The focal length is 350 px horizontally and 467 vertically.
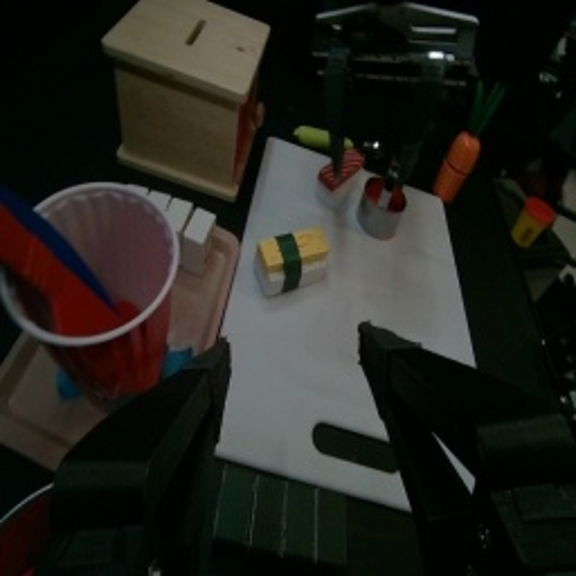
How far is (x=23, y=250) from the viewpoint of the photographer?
0.188 metres

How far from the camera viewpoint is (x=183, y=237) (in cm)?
33.3

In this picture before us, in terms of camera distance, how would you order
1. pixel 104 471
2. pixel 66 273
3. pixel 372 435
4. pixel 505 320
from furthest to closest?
pixel 505 320
pixel 372 435
pixel 66 273
pixel 104 471

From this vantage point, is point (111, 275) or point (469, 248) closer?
point (111, 275)

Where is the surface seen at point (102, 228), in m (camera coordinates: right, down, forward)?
(-0.140, -0.035, 0.263)

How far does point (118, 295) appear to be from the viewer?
0.288 meters

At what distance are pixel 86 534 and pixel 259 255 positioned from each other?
0.293 metres

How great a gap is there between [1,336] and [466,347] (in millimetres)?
452

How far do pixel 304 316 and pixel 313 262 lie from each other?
43 mm

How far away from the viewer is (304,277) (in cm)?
37.2

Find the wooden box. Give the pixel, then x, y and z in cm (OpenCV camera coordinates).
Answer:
(187,86), at (-10.7, -16.3, 37.3)

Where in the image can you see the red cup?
(102, 282)

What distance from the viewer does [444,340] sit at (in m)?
0.390

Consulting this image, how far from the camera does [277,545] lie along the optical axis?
0.229 m

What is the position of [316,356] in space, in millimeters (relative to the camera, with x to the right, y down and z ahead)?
(27, 48, 345)

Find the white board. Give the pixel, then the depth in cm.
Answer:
(338, 372), 34.1 cm

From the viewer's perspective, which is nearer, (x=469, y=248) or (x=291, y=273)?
(x=291, y=273)

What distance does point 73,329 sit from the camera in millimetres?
209

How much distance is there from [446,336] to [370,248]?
11.7 centimetres

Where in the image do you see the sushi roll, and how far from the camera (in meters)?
(293, 262), 0.352 meters

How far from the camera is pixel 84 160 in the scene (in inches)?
16.26
